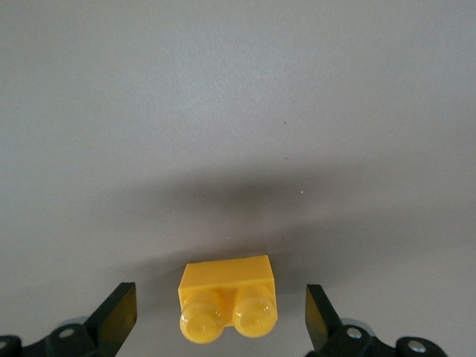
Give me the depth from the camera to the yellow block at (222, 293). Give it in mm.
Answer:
Approx. 187 millimeters.
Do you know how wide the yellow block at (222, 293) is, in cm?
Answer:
Approx. 6.0 centimeters.
